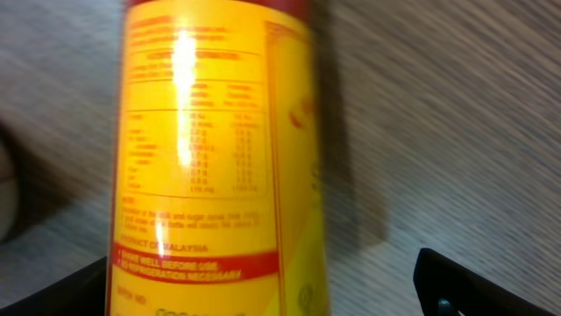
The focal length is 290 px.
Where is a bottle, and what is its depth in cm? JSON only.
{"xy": [216, 254], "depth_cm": 5.4}
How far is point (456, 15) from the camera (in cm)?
9.9
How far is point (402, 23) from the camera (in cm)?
9.9
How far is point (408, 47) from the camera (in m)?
0.101
